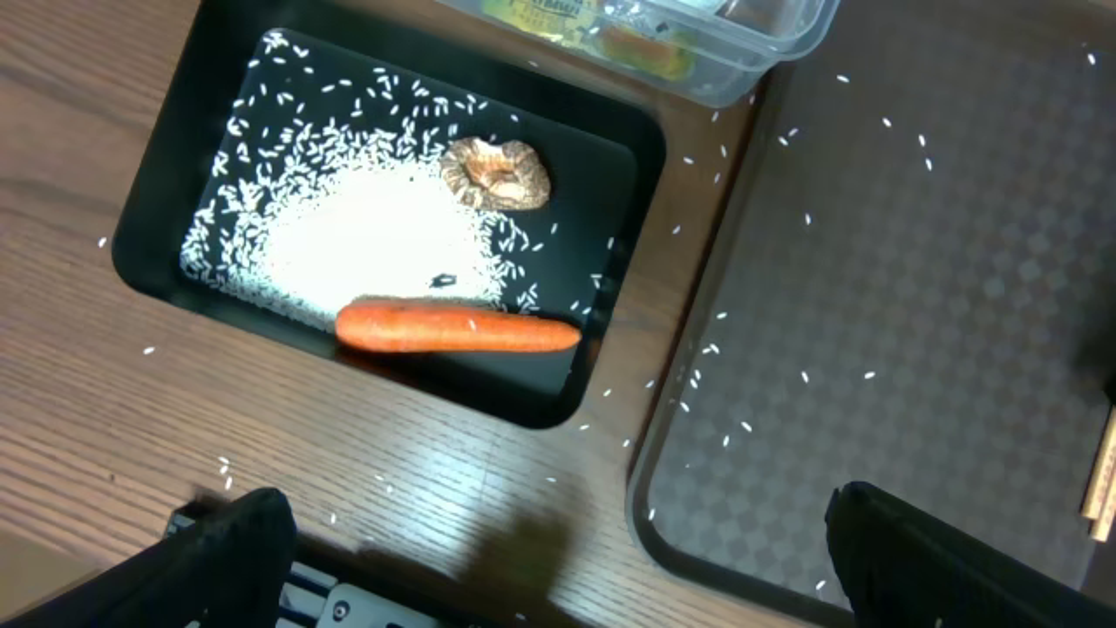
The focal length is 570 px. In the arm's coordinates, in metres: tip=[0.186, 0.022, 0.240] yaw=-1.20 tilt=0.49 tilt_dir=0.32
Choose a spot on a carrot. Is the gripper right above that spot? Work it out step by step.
Carrot: at (393, 328)
Where the gripper would land: (549, 386)
Offset right in the picture ≈ -0.088 m
Offset up in the picture ≈ 0.034 m
Picture right, in the arm's axes = (cos(yaw), sin(yaw)) = (cos(-1.20), sin(-1.20)) = (0.362, -0.932)
Picture up, in the arm's axes = (-sin(yaw), cos(yaw)) = (0.932, 0.362)
Move = offset right × picture right + offset up × picture up = -0.088 × (0.362, -0.932) + 0.034 × (0.932, 0.362) = (0.000, 0.094) m
Goal = tip + move = (0.186, 0.022) + (0.000, 0.094) = (0.186, 0.116) m
Length of the move = √(0.000² + 0.094²) = 0.094 m
Lined up (within 0.02 m)? 0.094 ≥ 0.02, so no
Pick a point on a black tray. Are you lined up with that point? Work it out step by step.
Black tray: at (595, 136)
Where the gripper would land: (549, 386)
Offset right in the picture ≈ 0.027 m
Offset up in the picture ≈ 0.153 m
Picture right, in the arm's axes = (cos(yaw), sin(yaw)) = (cos(-1.20), sin(-1.20)) = (0.362, -0.932)
Picture up, in the arm's axes = (-sin(yaw), cos(yaw)) = (0.932, 0.362)
Move = offset right × picture right + offset up × picture up = 0.027 × (0.362, -0.932) + 0.153 × (0.932, 0.362) = (0.152, 0.030) m
Goal = tip + move = (0.186, 0.022) + (0.152, 0.030) = (0.338, 0.052) m
Length of the move = √(0.152² + 0.030²) = 0.155 m
Lined up (within 0.02 m)? 0.155 ≥ 0.02, so no
